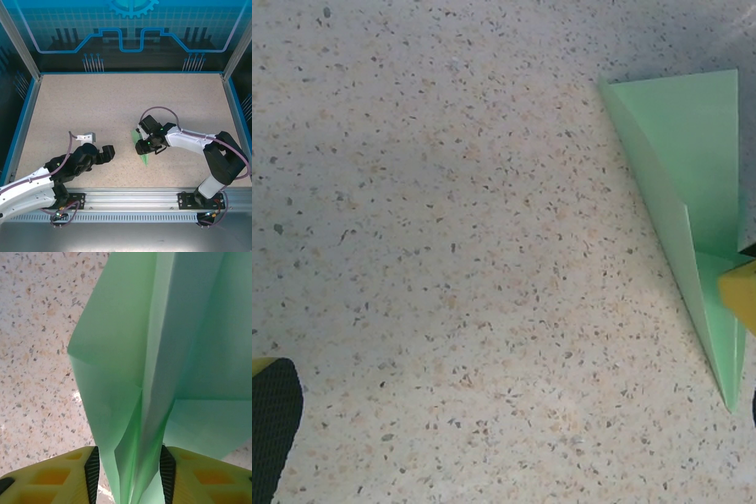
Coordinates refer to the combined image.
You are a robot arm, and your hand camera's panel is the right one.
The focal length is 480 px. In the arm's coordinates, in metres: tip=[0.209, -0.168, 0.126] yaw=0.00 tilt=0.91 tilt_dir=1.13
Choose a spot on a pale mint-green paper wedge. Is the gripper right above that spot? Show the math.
Pale mint-green paper wedge: at (691, 186)
Where the gripper would land: (384, 375)
Offset right in the picture: about 0.182 m
Offset up in the picture: about 0.115 m
Picture right, in the arm's axes = (cos(yaw), sin(yaw)) = (cos(0.00), sin(0.00)) = (1.000, 0.000)
Picture up, in the arm's axes = (-sin(yaw), cos(yaw)) = (0.000, 1.000)
Move = offset right * picture right + offset up * picture up = 0.182 * (1.000, 0.000) + 0.115 * (0.000, 1.000) = (0.182, 0.115) m
Goal = tip + move = (0.209, -0.168) + (0.182, 0.115) = (0.391, -0.053) m
Length of the move = sqrt(0.182^2 + 0.115^2) = 0.215 m
Lined up (within 0.02 m)? 0.215 >= 0.02, so no
